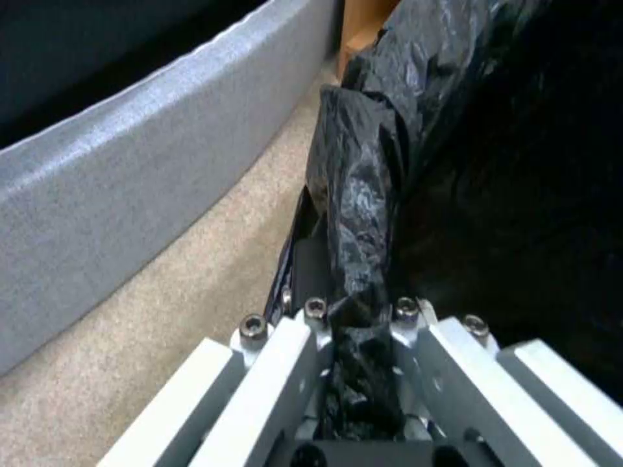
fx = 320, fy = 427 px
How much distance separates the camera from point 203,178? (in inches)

19.0 in

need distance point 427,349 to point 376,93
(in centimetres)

8.1 cm

